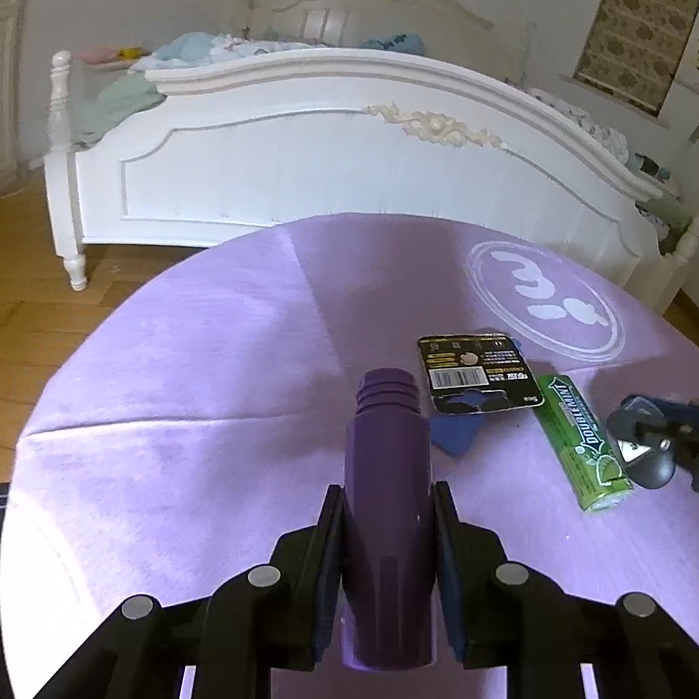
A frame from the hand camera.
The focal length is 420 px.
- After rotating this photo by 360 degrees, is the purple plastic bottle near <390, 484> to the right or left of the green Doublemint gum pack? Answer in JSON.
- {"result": "left"}
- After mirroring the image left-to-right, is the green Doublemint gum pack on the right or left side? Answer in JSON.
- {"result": "left"}
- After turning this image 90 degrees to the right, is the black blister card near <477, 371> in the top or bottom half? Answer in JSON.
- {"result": "bottom"}
